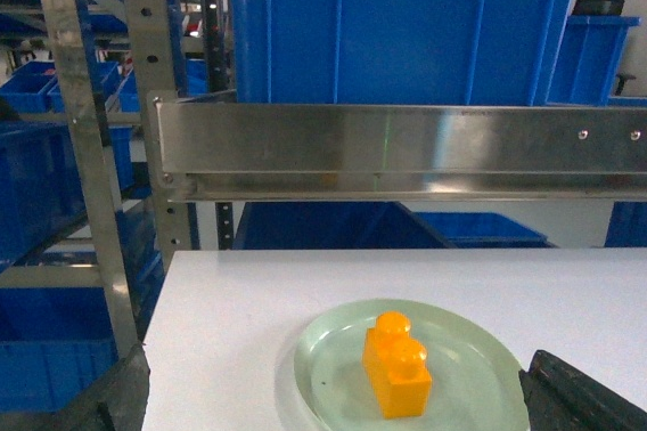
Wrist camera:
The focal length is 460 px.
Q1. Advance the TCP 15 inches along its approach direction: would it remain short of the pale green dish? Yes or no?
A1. No.

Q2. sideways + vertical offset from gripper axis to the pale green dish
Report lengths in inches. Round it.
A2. 5 right, 8 down

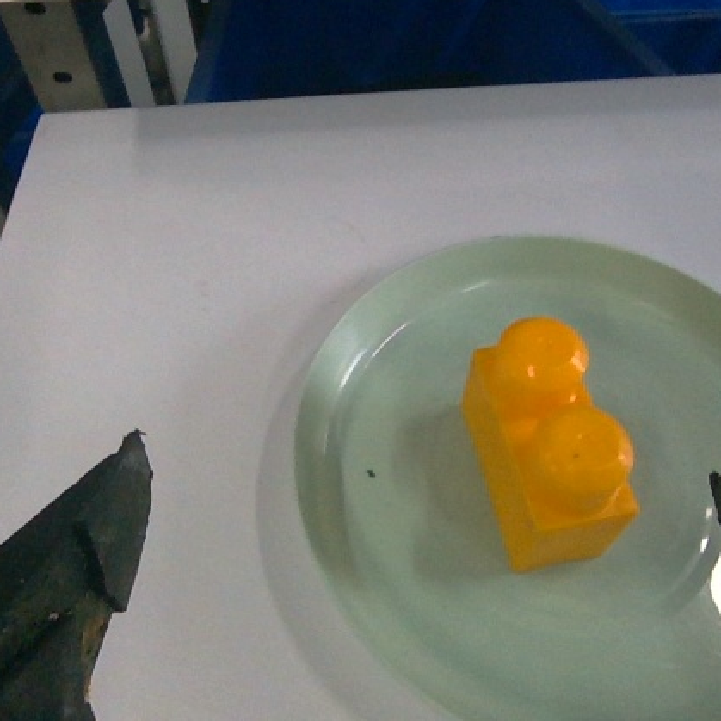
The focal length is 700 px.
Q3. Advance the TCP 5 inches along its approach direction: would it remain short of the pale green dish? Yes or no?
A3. No.

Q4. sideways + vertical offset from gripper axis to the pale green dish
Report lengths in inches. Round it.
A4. 3 right, 5 down

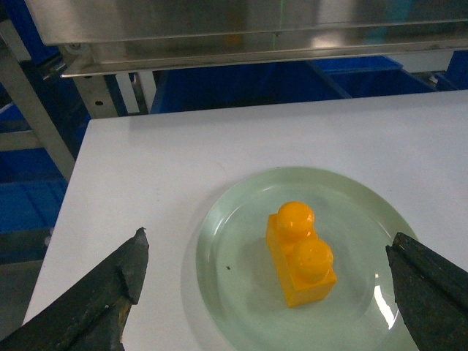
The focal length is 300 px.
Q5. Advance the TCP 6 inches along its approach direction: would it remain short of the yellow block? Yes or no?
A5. No.

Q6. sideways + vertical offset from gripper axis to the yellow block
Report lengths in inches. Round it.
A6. 1 right, 3 down

